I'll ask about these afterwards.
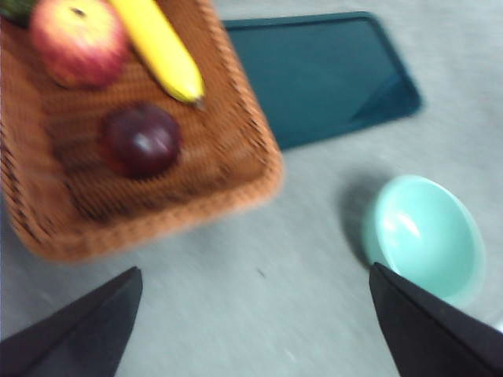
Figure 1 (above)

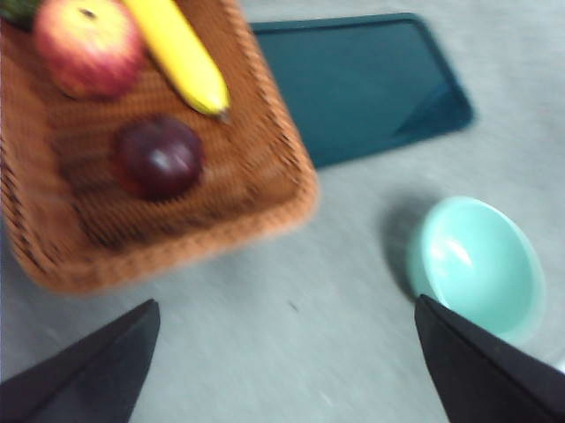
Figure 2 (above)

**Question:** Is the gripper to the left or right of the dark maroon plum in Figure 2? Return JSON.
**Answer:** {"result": "right"}

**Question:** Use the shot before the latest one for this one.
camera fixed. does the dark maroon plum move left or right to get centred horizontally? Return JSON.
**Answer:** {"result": "right"}

